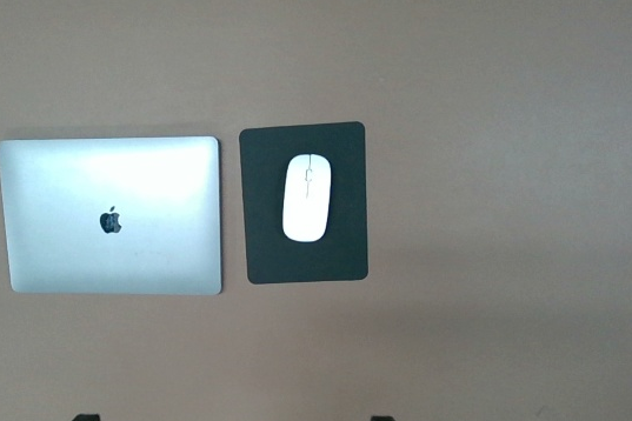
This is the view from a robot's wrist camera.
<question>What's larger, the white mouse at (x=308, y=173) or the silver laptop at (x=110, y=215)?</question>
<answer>The silver laptop</answer>
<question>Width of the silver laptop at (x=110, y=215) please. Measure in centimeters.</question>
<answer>21.1 cm</answer>
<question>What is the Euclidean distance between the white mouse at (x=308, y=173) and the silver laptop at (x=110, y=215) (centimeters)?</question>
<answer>27.5 cm</answer>
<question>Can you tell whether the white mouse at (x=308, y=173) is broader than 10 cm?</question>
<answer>No</answer>
